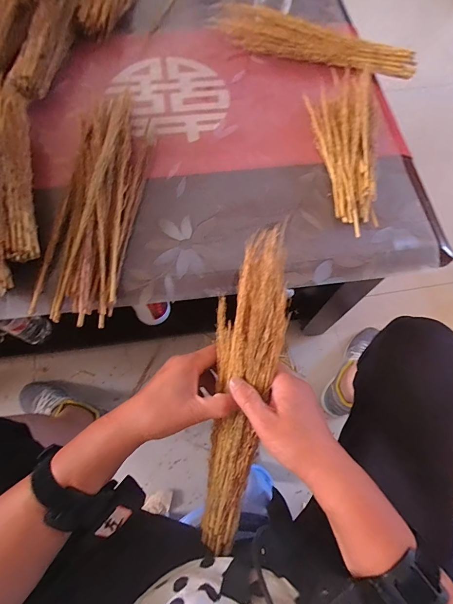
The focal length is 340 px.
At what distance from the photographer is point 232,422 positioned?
1.125 ft

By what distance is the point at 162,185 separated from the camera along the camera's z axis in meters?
0.477

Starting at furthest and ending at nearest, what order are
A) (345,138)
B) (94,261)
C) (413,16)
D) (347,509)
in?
(413,16) > (345,138) > (94,261) > (347,509)

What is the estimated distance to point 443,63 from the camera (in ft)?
6.343

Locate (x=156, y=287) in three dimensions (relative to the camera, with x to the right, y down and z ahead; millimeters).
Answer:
(-90, -18, 429)

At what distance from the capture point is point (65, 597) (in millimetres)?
359

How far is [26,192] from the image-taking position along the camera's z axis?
17.06 inches

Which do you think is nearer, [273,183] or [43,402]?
[273,183]

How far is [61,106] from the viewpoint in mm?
544

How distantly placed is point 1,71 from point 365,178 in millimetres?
532

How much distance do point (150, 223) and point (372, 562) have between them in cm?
42.5

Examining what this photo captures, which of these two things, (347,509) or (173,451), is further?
(173,451)

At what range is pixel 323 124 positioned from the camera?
1.680 feet

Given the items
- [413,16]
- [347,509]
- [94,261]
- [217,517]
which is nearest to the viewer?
[347,509]

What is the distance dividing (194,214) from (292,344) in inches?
20.81

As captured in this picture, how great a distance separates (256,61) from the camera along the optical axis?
579 millimetres

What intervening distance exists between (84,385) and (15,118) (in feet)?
1.953

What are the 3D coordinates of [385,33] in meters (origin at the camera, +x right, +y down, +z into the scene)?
(0.923, -1.557, 1.947)

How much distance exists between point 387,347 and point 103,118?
1.666 feet

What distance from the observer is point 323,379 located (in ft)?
2.833

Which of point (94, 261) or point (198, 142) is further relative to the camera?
point (198, 142)

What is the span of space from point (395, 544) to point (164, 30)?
81.9 cm

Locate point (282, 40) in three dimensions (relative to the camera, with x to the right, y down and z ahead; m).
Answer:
(0.094, -0.441, 0.565)
